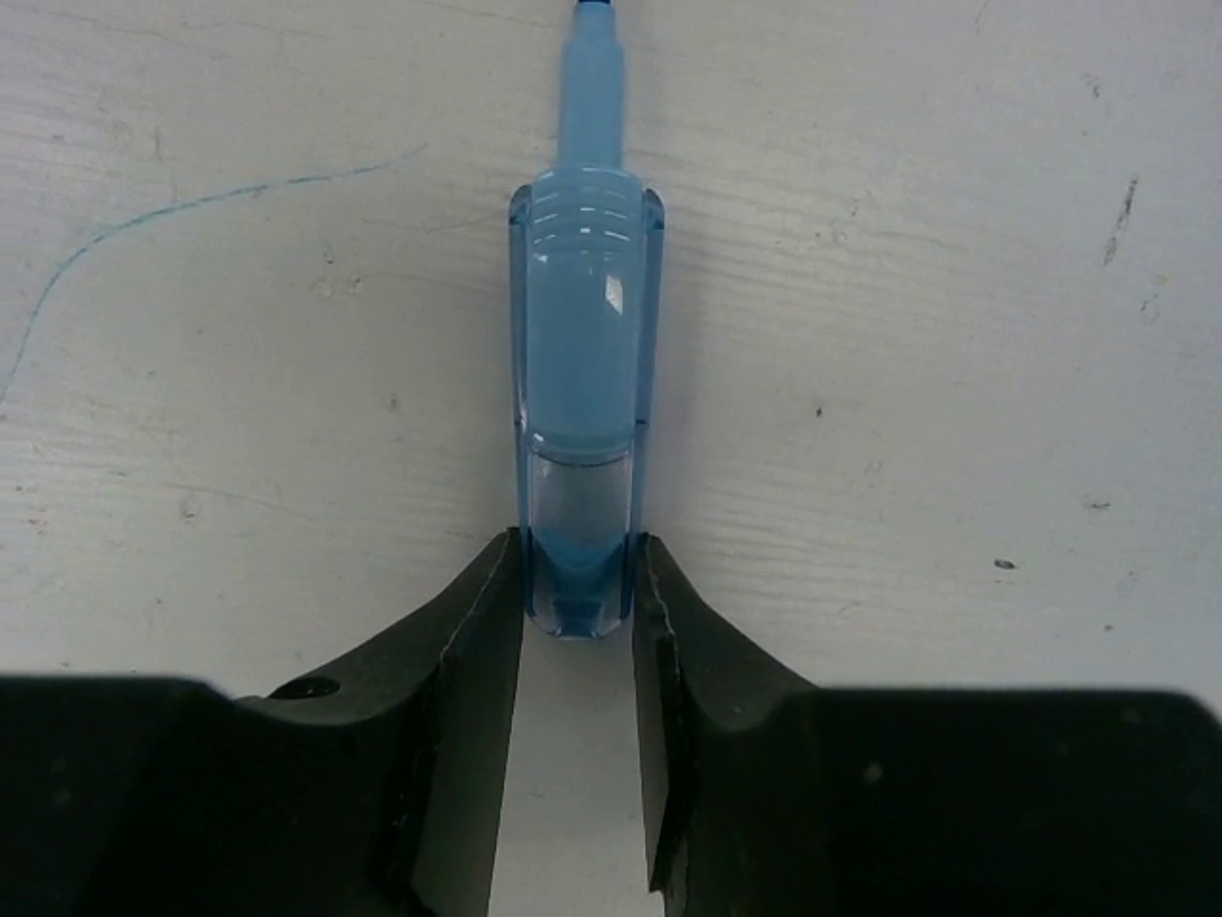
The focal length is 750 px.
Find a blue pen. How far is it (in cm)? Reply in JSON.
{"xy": [587, 220], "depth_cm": 12.3}
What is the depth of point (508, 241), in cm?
13.2
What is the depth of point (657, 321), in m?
0.136
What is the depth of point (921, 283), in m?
0.140
